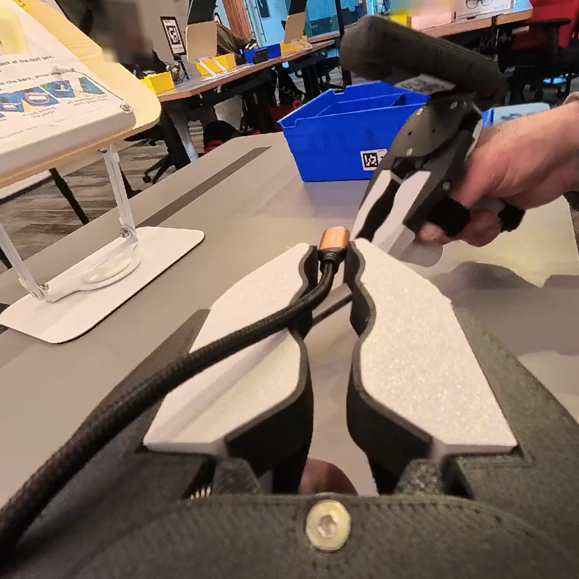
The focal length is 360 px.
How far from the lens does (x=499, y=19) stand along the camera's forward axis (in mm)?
1319

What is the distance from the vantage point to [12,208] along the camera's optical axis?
399.0 cm

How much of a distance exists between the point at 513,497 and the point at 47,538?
2.71 inches

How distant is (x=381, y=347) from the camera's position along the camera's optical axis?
81 millimetres

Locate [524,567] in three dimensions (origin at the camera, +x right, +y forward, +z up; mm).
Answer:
(30, 43, -35)

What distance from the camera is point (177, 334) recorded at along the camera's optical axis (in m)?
0.091

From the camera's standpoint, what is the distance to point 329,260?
0.424 ft

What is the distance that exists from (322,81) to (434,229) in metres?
5.158

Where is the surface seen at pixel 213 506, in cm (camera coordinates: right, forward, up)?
(-1.0, 5.4, -3.0)

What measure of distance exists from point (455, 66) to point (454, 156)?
6.3cm

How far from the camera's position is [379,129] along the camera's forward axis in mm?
472

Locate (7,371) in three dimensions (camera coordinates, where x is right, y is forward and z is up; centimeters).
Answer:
(-27.1, 39.6, -7.7)

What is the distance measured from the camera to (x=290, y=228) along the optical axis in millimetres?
481

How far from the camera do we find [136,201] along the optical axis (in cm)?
75.1

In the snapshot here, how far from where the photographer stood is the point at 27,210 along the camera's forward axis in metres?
3.818

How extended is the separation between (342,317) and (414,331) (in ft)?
0.769

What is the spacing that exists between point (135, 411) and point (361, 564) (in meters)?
0.047
